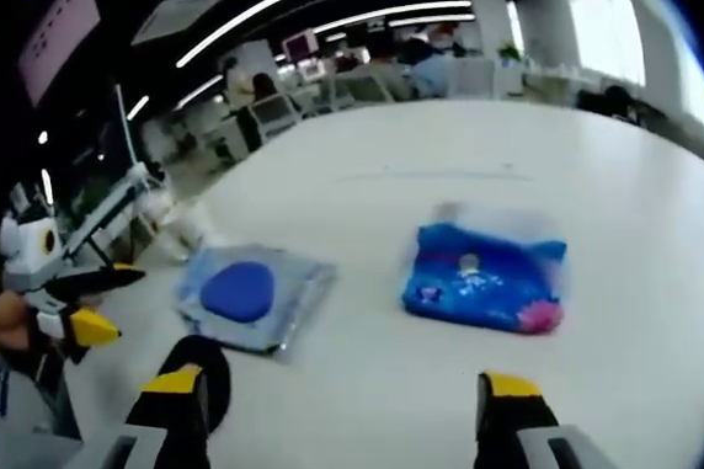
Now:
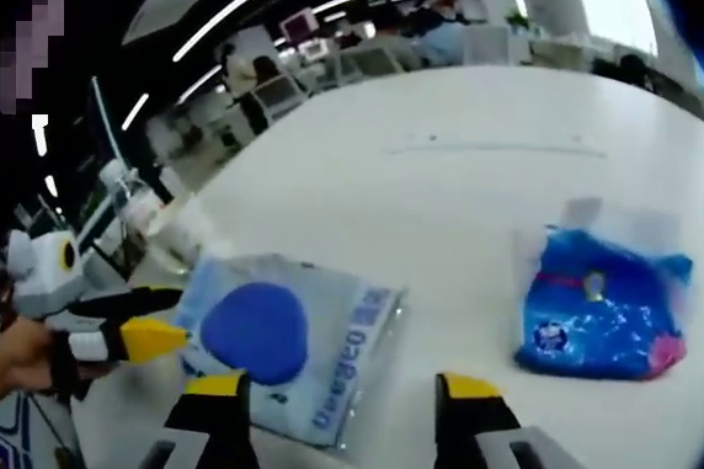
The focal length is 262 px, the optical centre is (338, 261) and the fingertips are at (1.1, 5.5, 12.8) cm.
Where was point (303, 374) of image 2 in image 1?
[267, 314]
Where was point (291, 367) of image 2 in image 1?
[260, 311]
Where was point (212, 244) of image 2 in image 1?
[211, 236]
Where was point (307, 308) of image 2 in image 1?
[276, 276]
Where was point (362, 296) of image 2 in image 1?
[311, 267]
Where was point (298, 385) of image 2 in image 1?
[263, 320]
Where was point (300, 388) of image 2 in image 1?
[264, 322]
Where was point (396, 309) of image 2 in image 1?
[331, 276]
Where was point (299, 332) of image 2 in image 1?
[268, 290]
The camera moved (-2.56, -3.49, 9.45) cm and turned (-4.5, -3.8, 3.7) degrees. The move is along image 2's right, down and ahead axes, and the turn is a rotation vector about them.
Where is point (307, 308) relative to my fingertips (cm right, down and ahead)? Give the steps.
Match in image 1: (276, 276)
Lens distortion: small
Corrected for the turn = (276, 276) rotated by (4.5, 3.8, -3.7) degrees = (295, 259)
Shift in y = 259 - 308 = -49 px
Pixels from centre = 259 - 261 = -2 px
Depth = (focal length · move down - pixels from centre · move ahead) / shift = (262 · (-3.49) - (-2) · 9.45) / (-49) = (-914.38 - (-18.9)) / (-49) = -895.48 / (-49) = 18.3 cm
Right of the camera = (x - centre x) · depth / focal length = (307 - 338) · 18.3 / 262 = -2.2 cm
Down from the camera = (y - centre y) · depth / focal length = (308 - 261) · 18.3 / 262 = 3.3 cm
Offset = (right, down, depth) - fingertips = (-2.2, 3.3, 18.3) - (1.1, 5.5, 12.8) = (-3.3, -2.2, 5.5) cm
Between the fingers? no
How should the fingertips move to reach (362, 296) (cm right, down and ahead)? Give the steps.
Match in image 1: (311, 267)
Lens distortion: small
Corrected for the turn = (311, 267) rotated by (4.5, 3.8, -3.7) degrees = (328, 248)
Shift in y = 248 - 296 = -48 px
Pixels from centre = 248 - 261 = -13 px
Depth = (focal length · move down - pixels from centre · move ahead) / shift = (262 · (-3.49) - (-13) · 9.45) / (-48) = (-914.38 - (-122.85)) / (-48) = -791.53 / (-48) = 16.5 cm
Right of the camera = (x - centre x) · depth / focal length = (362 - 338) · 16.5 / 262 = 1.5 cm
Down from the camera = (y - centre y) · depth / focal length = (296 - 261) · 16.5 / 262 = 2.2 cm
Offset = (right, down, depth) - fingertips = (1.5, 2.2, 16.5) - (1.1, 5.5, 12.8) = (0.4, -3.3, 3.7) cm
Between the fingers? no
